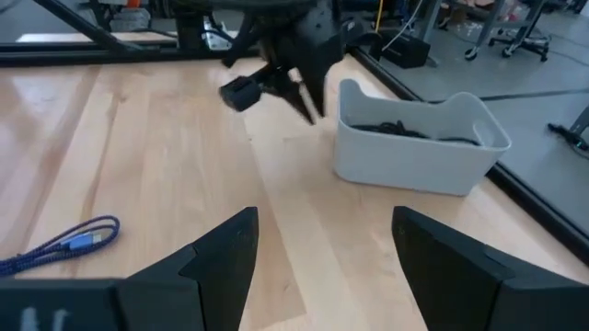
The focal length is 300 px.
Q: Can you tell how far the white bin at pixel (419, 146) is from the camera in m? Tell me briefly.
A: Roughly 0.309 m from the viewpoint.
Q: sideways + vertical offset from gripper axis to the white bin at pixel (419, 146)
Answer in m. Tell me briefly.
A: Move the gripper 0.118 m right and 0.033 m down.
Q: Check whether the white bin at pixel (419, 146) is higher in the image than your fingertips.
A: Yes.
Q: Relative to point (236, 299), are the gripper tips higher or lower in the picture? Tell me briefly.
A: In the picture, the gripper tips appear higher than point (236, 299).
